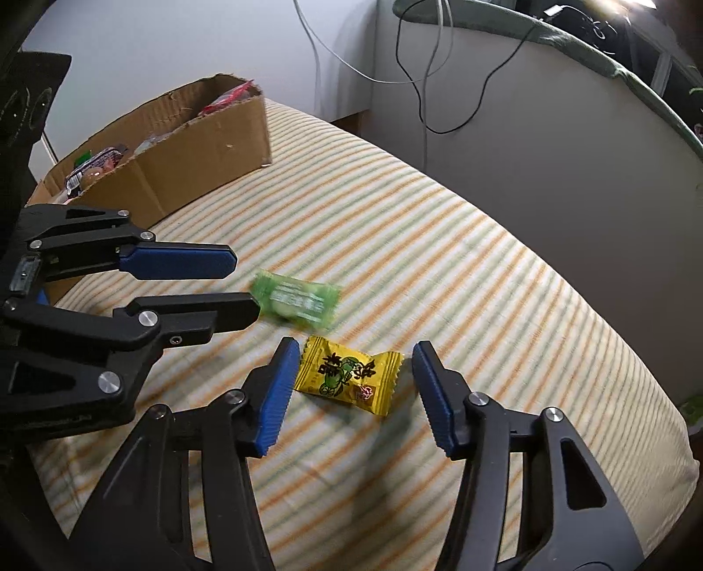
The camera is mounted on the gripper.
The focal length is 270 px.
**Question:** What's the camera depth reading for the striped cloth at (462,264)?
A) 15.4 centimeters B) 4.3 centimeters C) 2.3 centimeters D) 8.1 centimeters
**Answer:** A) 15.4 centimeters

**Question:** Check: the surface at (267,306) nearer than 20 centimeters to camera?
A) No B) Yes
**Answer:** B) Yes

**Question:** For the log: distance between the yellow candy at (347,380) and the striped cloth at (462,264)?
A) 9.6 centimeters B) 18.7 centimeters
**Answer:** A) 9.6 centimeters

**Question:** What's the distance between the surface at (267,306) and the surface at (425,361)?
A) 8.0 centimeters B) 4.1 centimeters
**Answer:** A) 8.0 centimeters

